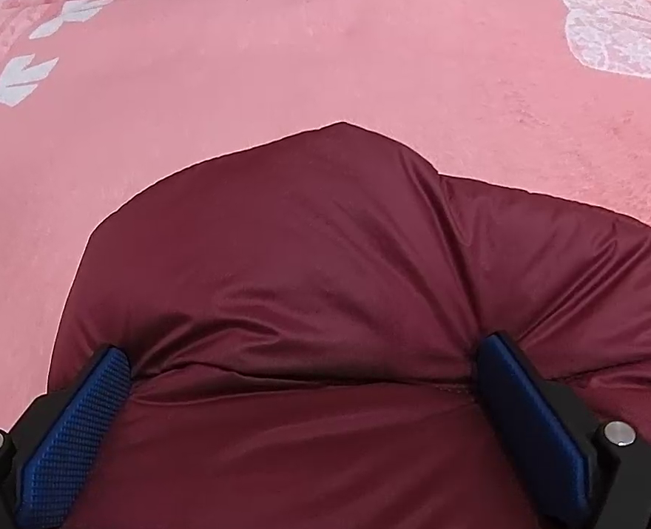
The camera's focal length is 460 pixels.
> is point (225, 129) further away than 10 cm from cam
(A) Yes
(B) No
A
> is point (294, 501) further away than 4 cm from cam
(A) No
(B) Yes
B
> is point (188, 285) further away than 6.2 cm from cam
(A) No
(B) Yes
B
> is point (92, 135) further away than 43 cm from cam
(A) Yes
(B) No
B
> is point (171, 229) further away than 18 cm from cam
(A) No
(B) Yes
A
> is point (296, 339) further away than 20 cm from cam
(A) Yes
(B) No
B
